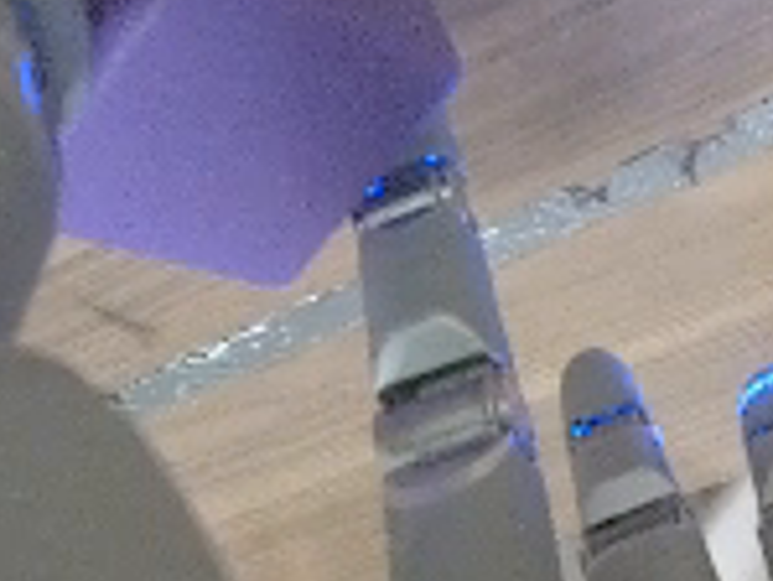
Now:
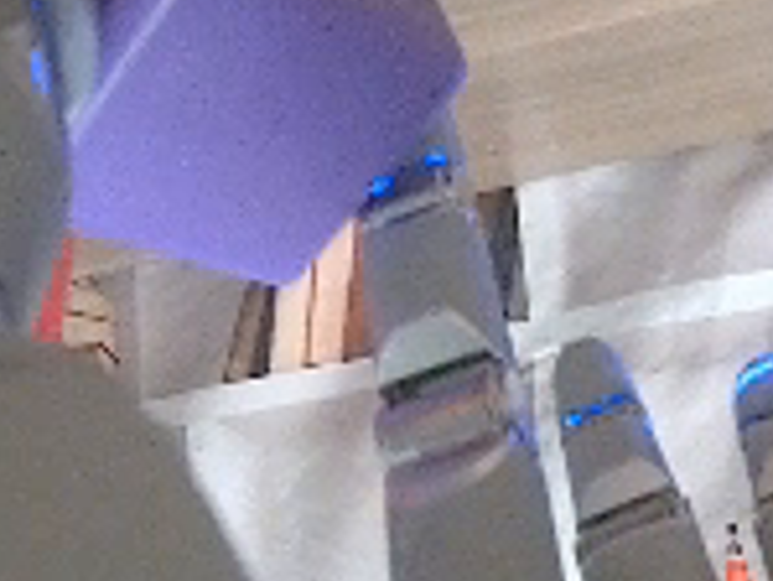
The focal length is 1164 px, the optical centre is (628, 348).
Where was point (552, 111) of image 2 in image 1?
hidden
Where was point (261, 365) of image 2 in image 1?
out of view
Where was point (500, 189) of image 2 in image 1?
out of view
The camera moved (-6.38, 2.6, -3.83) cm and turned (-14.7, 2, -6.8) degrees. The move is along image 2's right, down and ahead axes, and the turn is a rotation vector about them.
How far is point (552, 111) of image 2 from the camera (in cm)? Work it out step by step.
Match in image 1: hidden, so can't triangulate
Depth by eye ≈ 48.9 cm
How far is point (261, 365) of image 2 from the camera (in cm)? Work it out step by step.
Match in image 1: out of view, so can't triangulate
Depth by eye ≈ 64.1 cm
